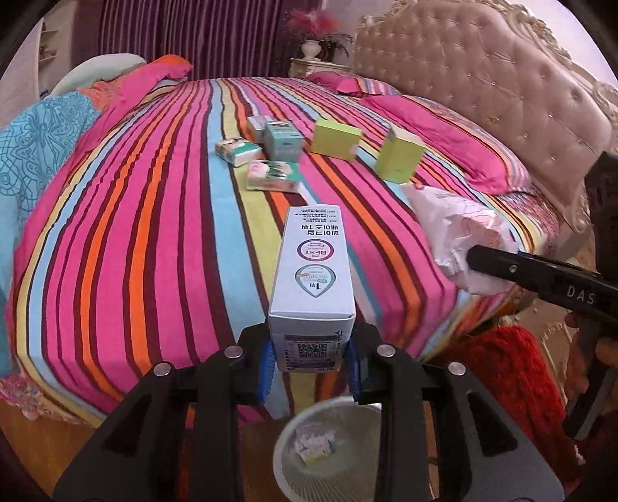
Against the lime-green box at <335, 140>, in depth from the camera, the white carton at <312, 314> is closer.
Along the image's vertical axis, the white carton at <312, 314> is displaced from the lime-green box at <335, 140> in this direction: down.
